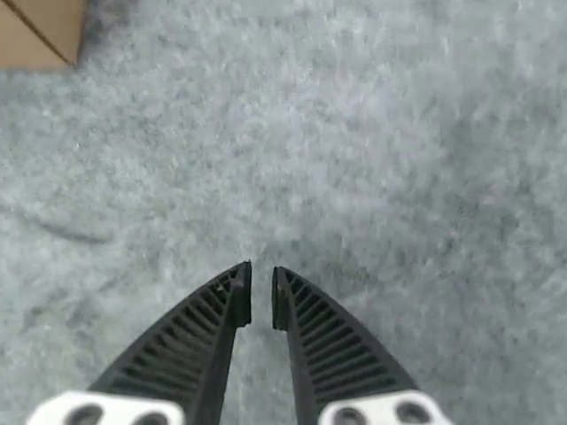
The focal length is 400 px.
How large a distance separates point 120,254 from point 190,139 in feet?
0.188

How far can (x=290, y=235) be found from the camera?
168 mm

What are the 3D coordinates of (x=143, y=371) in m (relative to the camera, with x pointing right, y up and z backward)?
(-0.033, -0.035, -0.088)

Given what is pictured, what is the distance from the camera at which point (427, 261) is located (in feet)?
0.545

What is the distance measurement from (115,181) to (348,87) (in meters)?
0.110

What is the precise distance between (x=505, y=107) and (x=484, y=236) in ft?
0.192

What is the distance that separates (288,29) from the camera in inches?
7.24

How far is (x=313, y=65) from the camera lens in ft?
0.593

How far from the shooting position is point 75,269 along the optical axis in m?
0.166

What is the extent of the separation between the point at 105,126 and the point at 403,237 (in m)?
0.138

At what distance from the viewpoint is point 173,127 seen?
177 millimetres

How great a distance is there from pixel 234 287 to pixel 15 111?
0.139 meters

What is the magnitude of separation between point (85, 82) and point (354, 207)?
5.23 inches

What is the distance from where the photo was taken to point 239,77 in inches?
7.10

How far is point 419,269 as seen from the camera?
0.166 m

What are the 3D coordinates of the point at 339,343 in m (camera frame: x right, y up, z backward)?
(0.012, -0.031, -0.097)

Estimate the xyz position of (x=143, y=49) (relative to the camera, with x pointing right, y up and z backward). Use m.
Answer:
(-0.068, 0.075, -0.183)

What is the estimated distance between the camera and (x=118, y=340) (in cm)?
16.1
